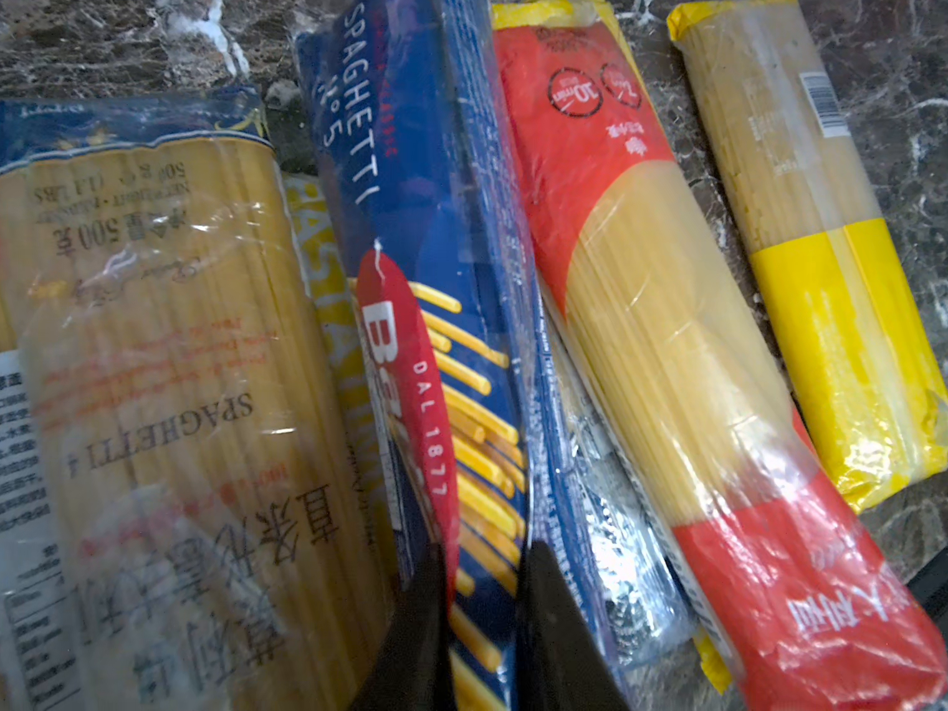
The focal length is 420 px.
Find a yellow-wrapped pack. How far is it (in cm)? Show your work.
Pixel: (864, 372)
Edge pixels: (718, 2), (909, 482)
Apparent size = sqrt((909 - 718)^2 + (482 - 2)^2) = 517 px
Real size ≈ 25.6 cm
Distance = focal length * real size / apparent size = 420 * 25.6 / 517 = 20.8 cm
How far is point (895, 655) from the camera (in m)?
0.121
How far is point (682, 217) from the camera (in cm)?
15.6
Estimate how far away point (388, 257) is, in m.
0.096
